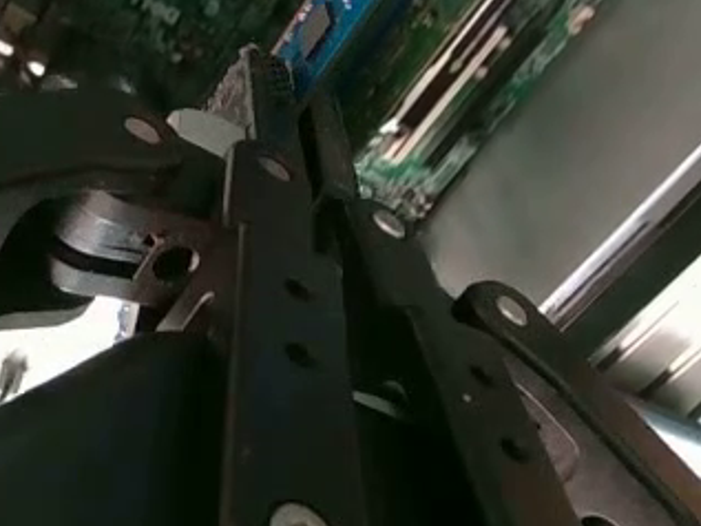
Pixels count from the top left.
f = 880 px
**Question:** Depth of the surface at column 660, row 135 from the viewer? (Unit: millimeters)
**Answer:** About 353 millimeters.

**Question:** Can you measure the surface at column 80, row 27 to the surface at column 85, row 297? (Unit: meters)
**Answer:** Somewhere around 0.327 meters.

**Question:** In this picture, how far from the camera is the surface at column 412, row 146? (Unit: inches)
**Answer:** About 18.0 inches.

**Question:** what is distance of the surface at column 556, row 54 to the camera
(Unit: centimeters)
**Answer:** Depth: 43.5 centimeters.

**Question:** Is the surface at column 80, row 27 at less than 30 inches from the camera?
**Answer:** Yes

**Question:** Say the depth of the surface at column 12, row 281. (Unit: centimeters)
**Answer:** Approximately 10.5 centimeters.

